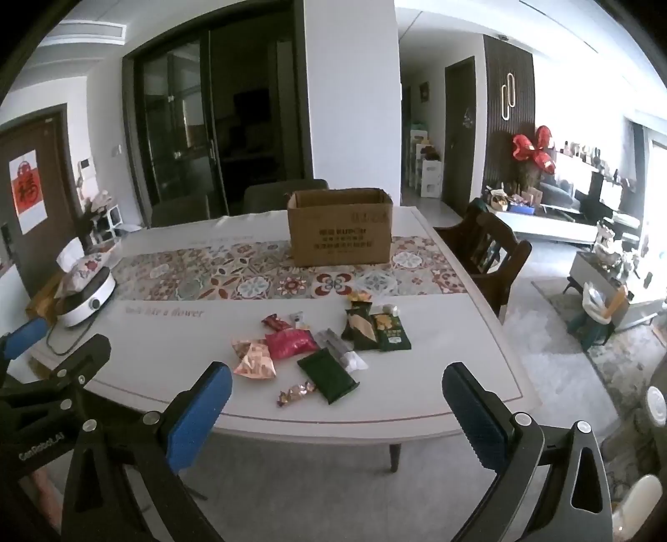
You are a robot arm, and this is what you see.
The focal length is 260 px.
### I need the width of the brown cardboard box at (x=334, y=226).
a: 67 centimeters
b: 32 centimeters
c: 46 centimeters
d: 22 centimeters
d

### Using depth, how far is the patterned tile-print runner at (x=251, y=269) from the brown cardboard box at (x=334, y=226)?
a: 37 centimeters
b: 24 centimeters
b

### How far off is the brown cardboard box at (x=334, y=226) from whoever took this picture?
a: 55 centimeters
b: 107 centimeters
a

